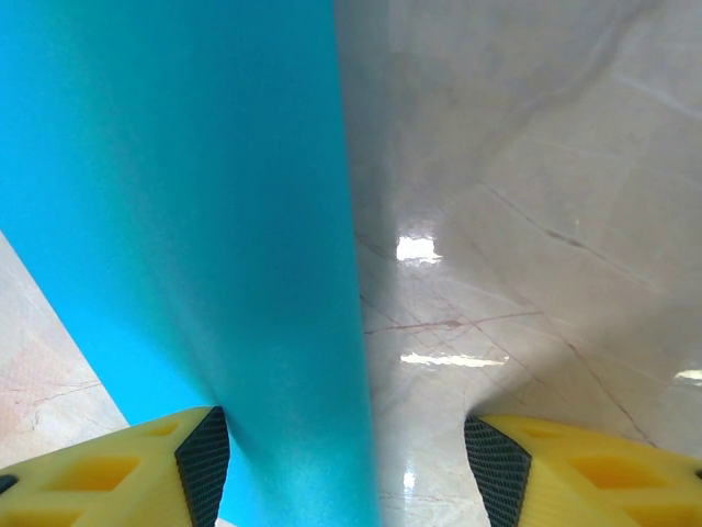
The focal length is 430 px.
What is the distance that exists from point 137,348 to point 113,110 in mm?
64

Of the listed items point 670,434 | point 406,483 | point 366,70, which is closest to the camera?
point 366,70

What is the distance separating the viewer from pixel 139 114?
0.066 meters

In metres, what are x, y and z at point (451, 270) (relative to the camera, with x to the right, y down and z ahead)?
(0.017, 0.001, 0.068)

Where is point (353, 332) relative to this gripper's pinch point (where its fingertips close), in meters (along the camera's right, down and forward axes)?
(0.000, -0.022, -0.011)

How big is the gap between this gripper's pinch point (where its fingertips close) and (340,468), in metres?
0.021

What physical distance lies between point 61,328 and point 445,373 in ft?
0.341

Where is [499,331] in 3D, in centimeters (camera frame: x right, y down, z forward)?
(2.6, 1.1, 7.3)

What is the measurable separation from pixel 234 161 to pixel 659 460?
0.078m

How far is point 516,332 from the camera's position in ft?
0.235

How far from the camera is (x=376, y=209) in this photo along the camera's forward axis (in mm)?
66

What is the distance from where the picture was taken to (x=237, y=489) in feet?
0.422

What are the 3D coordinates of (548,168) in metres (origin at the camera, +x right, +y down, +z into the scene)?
(0.026, -0.012, 0.055)

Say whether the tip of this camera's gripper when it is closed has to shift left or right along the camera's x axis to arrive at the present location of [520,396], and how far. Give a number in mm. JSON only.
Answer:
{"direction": "right", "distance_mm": 31}

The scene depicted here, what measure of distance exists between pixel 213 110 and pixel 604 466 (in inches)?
3.21

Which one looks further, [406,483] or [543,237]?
[406,483]

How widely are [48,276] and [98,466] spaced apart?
5.5 centimetres

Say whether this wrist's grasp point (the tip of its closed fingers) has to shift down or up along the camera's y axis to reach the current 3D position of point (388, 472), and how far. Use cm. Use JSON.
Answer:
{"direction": "down", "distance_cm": 1.8}

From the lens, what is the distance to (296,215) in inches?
2.67

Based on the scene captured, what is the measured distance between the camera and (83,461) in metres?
0.068

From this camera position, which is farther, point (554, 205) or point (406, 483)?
point (406, 483)

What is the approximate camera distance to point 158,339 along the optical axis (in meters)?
0.102

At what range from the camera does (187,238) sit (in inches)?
3.06

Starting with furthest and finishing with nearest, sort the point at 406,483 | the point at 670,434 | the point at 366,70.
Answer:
1. the point at 406,483
2. the point at 670,434
3. the point at 366,70

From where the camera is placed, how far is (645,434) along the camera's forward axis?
0.251 ft

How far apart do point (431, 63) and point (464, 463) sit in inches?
3.38
